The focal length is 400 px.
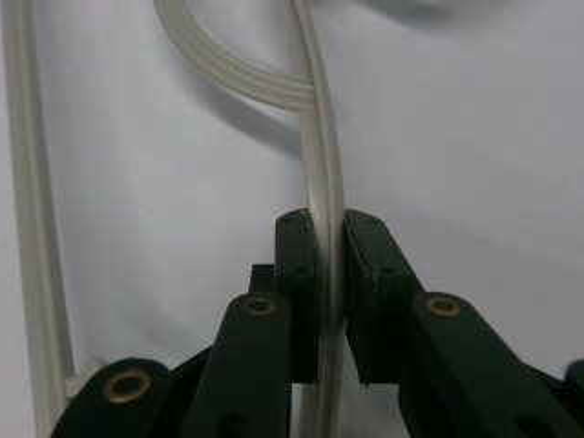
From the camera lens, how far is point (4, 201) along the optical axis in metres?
0.135

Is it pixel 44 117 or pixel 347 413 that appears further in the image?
pixel 44 117

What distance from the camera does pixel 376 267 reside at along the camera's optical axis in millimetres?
75

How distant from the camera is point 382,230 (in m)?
0.088

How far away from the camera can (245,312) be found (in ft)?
0.220

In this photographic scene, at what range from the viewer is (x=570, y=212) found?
0.372 feet

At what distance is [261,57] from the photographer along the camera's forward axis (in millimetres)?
139

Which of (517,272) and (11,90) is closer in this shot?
(517,272)

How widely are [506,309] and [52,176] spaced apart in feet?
0.487

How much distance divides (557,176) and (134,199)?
0.431 ft

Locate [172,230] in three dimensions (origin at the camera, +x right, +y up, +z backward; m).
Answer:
(-0.038, -0.004, -0.126)

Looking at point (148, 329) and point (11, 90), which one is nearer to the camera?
point (148, 329)

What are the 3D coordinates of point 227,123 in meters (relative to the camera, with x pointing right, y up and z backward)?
(-0.022, 0.032, -0.134)

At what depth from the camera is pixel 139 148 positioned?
0.443 feet

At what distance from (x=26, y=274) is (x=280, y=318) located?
0.084 metres

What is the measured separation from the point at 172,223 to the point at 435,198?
0.269ft

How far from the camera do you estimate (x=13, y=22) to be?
0.152m

